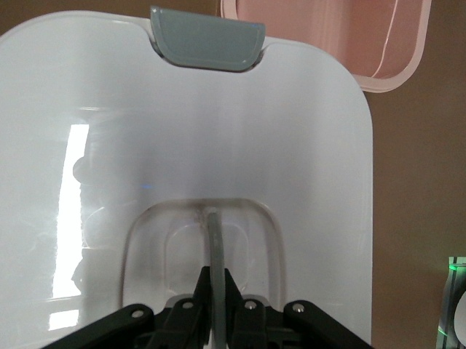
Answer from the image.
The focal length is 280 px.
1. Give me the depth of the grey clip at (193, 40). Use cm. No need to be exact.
Approx. 16 cm.
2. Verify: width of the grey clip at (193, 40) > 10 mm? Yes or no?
Yes.
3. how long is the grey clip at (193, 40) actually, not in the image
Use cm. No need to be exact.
Approx. 6 cm.
